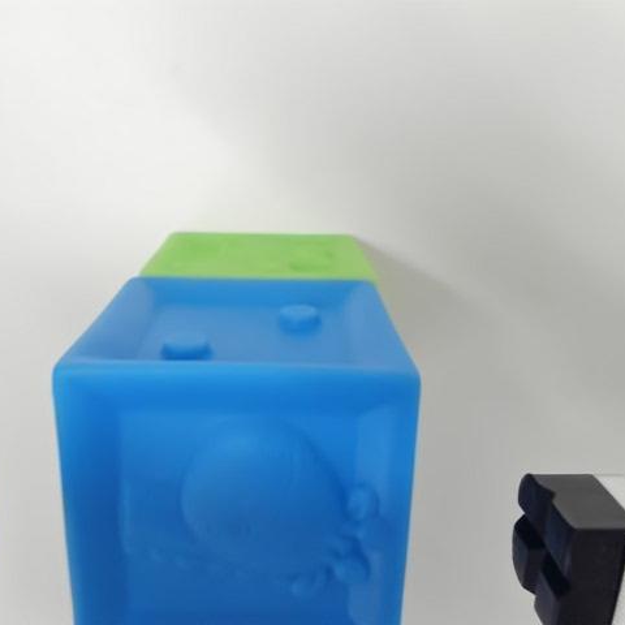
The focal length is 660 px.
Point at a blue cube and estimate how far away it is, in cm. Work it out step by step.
Position in the image: (237, 416)
Edges: (60, 451), (413, 451)
Size in pixels = 413 - 60 = 353 px
Real size ≈ 5.3 cm
Depth = focal length * real size / size in pixels = 660 * 5.3 / 353 = 9.9 cm
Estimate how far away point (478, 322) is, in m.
0.202
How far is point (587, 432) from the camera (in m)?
0.212
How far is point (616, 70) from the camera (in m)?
0.181
